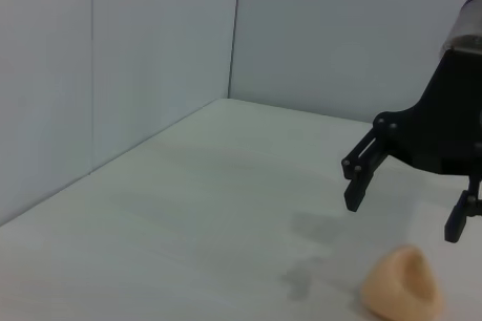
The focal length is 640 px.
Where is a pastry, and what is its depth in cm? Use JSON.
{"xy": [403, 286], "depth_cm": 46.8}
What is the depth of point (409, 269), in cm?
47.4
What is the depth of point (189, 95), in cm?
86.2
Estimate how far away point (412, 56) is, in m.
0.86
